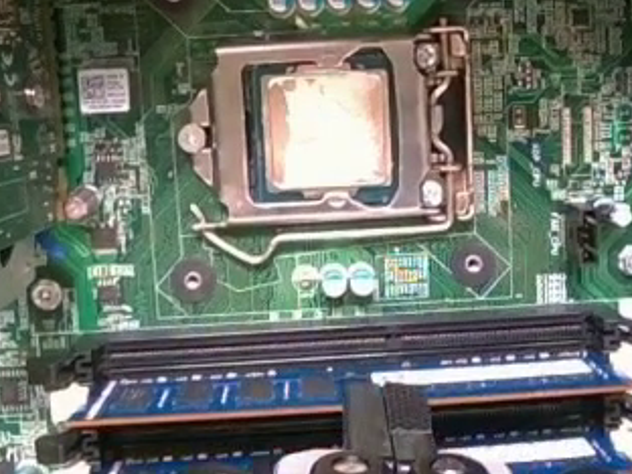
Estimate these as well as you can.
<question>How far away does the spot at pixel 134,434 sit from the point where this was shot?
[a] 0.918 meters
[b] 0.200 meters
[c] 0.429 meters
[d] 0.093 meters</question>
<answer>b</answer>
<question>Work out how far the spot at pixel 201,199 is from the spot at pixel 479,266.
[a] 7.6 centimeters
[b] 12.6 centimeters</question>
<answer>a</answer>
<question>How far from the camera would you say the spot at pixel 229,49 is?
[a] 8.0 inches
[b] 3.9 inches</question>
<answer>a</answer>
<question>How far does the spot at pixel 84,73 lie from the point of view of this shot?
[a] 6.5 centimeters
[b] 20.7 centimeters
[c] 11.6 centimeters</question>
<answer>b</answer>
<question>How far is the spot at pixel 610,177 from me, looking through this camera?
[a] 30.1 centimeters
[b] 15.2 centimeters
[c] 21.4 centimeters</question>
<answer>c</answer>
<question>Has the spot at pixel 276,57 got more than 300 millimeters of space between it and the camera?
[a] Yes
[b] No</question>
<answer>b</answer>
